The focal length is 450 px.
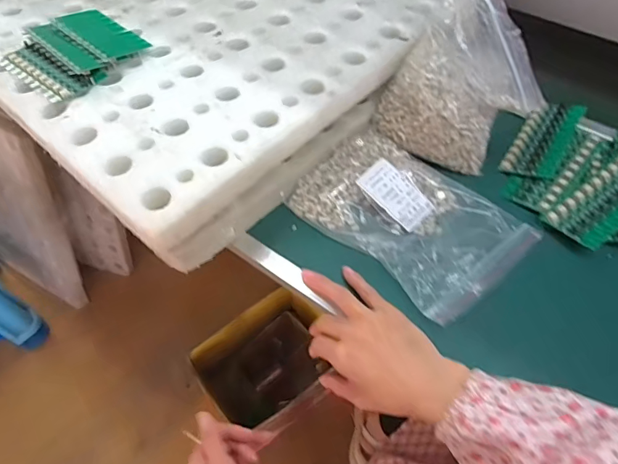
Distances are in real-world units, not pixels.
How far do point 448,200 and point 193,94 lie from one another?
30.6 centimetres

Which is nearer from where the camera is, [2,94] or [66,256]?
[2,94]

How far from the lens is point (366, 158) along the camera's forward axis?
529mm

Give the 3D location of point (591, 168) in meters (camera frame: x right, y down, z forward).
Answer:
(0.335, -0.076, 0.532)

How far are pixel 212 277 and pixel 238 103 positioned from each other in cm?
79.5

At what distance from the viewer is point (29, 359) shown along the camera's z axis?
1277mm

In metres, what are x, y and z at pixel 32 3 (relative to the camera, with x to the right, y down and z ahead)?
(-0.453, -0.374, 0.736)

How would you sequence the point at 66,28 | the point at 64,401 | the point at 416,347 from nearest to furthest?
the point at 416,347 < the point at 66,28 < the point at 64,401

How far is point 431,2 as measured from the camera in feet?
1.923

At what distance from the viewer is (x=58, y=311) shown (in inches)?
51.33

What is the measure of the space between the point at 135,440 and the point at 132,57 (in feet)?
2.934

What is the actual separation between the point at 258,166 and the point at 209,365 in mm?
746

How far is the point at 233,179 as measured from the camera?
422 millimetres

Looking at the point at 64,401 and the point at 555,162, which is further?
the point at 64,401

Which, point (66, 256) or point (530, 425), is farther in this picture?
point (66, 256)

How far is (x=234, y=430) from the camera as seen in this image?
17.77 inches

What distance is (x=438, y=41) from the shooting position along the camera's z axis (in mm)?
499

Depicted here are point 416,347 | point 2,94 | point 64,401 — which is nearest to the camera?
point 416,347

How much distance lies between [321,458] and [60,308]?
84.7 centimetres

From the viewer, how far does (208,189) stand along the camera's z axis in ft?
1.341

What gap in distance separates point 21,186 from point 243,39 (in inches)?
32.43

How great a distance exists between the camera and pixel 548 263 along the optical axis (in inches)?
19.40

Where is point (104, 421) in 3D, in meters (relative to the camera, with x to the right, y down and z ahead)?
(-0.485, 0.448, 1.066)
